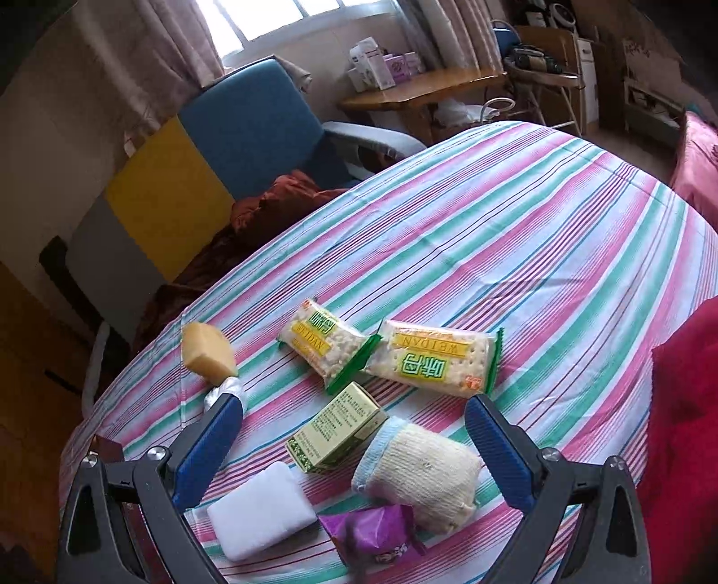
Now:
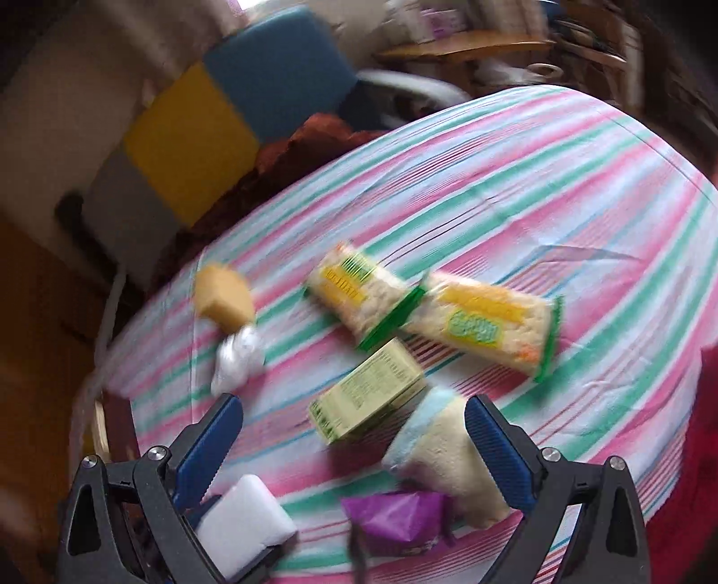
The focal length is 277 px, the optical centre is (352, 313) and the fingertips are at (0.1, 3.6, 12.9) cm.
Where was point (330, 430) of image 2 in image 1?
[306, 460]
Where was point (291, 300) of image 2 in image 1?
[267, 352]
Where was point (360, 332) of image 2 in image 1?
[326, 378]
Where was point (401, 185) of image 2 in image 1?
[362, 241]
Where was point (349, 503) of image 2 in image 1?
[325, 519]
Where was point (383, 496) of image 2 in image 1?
[354, 513]
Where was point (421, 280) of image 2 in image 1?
[378, 329]
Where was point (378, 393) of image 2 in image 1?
[344, 427]
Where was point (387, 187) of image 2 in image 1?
[349, 244]
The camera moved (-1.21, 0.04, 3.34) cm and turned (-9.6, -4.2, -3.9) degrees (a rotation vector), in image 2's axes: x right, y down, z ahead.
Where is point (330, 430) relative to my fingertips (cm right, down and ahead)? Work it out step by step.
In image 1: (306, 460)
Lens distortion: too large to triangulate
Depth ~ 15.7 cm
Right of the camera ~ -1.3 cm
Down from the camera ~ 7.0 cm
Offset = (right, down, depth) - fingertips = (-1.3, 7.0, 15.7) - (0.1, 3.6, 12.9) = (-1.4, 3.4, 2.8) cm
Would closing now pinch that exact spot? no
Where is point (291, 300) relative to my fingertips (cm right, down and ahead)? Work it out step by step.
In image 1: (267, 352)
Lens distortion: small
Without the rotation = (267, 352) rotated by (9.6, 4.2, 3.9) degrees = (289, 300)
Disparity in x = 289 - 291 = -2 px, too small to triangulate
Depth ~ 26.6 cm
Right of the camera ~ -6.0 cm
Down from the camera ~ -1.3 cm
Offset = (right, down, depth) - fingertips = (-6.0, -1.3, 26.6) - (0.1, 3.6, 12.9) = (-6.1, -4.9, 13.7) cm
Would closing now pinch that exact spot? no
